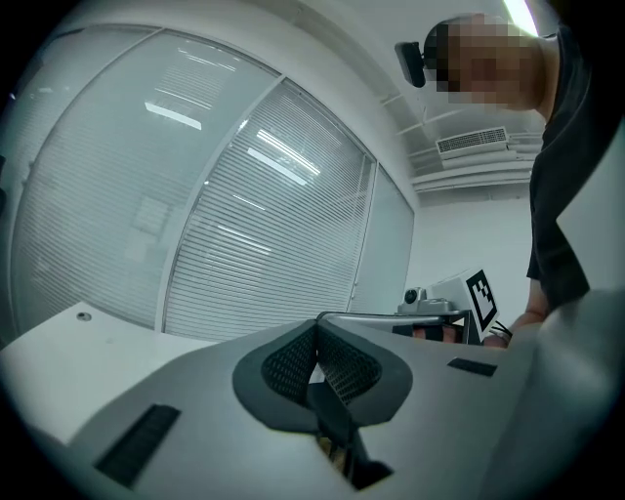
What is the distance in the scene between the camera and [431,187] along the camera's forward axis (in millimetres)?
1600

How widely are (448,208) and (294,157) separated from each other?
216.7 cm

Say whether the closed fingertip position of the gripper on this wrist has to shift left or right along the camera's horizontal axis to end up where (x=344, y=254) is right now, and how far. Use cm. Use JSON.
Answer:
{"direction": "right", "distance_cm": 20.0}

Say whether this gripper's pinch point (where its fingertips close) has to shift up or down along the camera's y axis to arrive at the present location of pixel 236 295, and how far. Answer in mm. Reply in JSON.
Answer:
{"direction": "down", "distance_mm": 155}

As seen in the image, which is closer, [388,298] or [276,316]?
[276,316]

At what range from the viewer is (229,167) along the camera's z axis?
1.838ft

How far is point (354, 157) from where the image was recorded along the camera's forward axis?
106.3 cm

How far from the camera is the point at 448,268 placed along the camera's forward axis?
1398 mm

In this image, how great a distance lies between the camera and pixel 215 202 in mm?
543

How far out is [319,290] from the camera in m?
0.875

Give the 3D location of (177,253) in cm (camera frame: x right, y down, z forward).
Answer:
(-52.7, 1.6, 45.0)

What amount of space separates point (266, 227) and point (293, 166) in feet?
1.242

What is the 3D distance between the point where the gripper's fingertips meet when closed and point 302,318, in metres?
0.778

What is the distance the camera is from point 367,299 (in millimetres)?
1150

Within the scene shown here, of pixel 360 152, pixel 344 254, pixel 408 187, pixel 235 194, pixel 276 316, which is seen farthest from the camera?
pixel 408 187

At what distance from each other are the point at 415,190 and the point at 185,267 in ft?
8.280

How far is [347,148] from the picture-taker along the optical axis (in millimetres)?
1012

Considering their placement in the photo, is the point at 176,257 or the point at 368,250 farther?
the point at 368,250

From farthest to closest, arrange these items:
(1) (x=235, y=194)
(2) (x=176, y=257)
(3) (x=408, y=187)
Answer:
(3) (x=408, y=187) → (1) (x=235, y=194) → (2) (x=176, y=257)

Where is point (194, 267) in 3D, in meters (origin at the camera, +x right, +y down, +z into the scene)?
(-0.484, 0.072, 0.504)

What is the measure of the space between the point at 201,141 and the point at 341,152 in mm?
892

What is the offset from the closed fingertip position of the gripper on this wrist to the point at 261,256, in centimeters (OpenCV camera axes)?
(-25.5, -2.0, 56.2)

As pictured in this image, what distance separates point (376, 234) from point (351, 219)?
0.334 meters

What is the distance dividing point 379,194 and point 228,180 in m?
1.200

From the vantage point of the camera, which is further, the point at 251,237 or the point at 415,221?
the point at 415,221

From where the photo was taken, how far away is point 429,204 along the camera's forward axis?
1.803 meters

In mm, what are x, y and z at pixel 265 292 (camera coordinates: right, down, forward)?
(-236, 210, 683)
